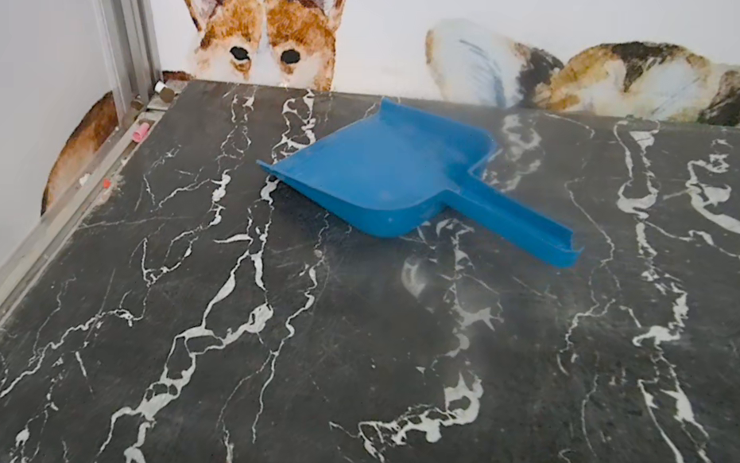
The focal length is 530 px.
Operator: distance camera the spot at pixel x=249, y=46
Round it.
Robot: 48 centimeters
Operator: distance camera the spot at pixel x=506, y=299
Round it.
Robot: 31 centimeters
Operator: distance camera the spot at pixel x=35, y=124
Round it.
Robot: 35 centimeters
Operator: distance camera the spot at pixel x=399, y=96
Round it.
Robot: 50 centimeters
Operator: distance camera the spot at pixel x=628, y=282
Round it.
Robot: 33 centimeters
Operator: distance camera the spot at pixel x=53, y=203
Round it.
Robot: 38 centimeters
